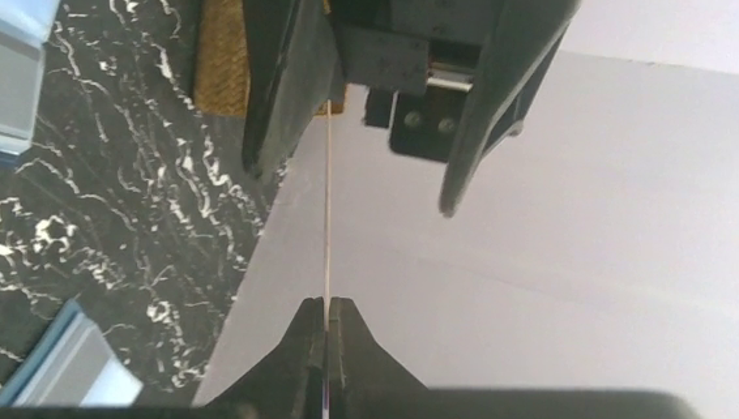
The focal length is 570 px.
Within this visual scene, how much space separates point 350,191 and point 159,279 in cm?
35.8

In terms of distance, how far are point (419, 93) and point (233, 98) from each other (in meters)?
0.34

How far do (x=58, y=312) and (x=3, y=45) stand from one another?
0.21 metres

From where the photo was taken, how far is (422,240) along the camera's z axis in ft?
2.68

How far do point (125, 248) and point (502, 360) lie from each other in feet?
1.57

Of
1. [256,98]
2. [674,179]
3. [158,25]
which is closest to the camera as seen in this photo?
[256,98]

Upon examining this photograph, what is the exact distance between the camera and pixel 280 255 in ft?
2.68

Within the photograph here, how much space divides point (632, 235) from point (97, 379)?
27.20 inches

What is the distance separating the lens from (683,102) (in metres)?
0.90

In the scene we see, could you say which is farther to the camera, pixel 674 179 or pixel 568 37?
pixel 568 37

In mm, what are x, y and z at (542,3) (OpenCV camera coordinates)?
(49, -59, 167)

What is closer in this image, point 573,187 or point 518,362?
point 518,362

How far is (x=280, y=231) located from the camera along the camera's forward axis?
834 mm

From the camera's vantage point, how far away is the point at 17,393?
398 millimetres

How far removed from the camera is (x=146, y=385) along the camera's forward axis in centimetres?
59.0

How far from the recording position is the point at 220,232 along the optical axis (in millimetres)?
692

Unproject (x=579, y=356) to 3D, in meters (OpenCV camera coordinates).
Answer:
(0.265, 0.188, 0.724)

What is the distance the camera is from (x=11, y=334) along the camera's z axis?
390 mm

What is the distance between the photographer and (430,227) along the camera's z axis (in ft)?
2.70

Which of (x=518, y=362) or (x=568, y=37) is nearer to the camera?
(x=518, y=362)

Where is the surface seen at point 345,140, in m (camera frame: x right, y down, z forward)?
(-0.040, -0.109, 0.909)

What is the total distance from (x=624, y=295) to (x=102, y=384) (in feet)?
2.09

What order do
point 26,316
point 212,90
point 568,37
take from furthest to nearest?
point 568,37
point 212,90
point 26,316
